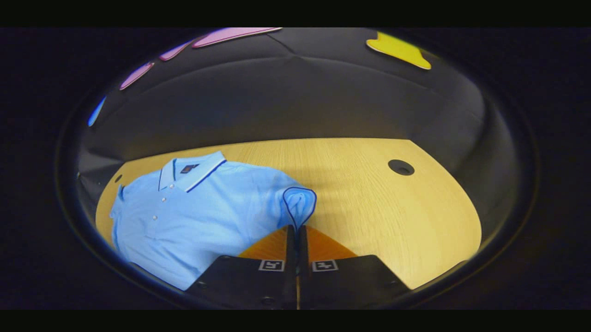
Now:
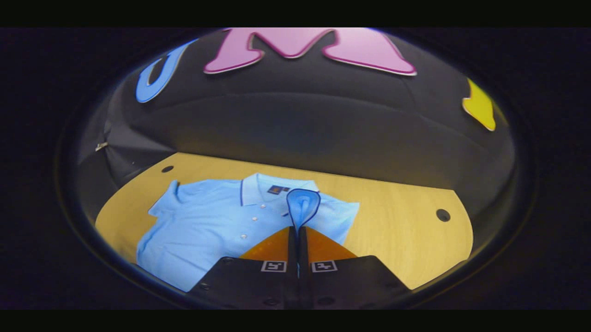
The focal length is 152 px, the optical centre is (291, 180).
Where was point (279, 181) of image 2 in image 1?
[191, 160]
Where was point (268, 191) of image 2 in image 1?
[181, 171]
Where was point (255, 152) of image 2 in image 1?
[175, 139]
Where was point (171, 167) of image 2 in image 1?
[121, 175]
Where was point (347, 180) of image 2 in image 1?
[264, 144]
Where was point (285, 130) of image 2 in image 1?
[189, 109]
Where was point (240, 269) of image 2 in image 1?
on the gripper
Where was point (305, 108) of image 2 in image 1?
[197, 83]
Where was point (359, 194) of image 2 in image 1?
[274, 155]
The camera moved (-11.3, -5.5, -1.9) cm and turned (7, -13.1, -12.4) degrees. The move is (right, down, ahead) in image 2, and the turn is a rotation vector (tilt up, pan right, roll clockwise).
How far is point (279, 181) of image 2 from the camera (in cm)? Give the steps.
In image 1: (191, 160)
Lens distortion: too large to triangulate
Depth by eye ≈ 36.6 cm
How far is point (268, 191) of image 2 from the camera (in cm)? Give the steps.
In image 1: (181, 171)
Lens distortion: too large to triangulate
Depth by eye ≈ 33.1 cm
